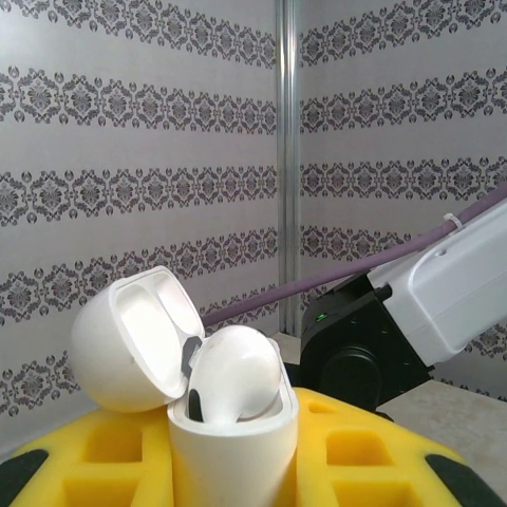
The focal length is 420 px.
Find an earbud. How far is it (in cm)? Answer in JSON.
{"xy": [236, 374], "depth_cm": 6.8}
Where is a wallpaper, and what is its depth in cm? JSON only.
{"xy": [88, 142], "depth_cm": 61.7}
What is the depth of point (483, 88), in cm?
64.6
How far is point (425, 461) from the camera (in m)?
0.062
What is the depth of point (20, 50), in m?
0.538
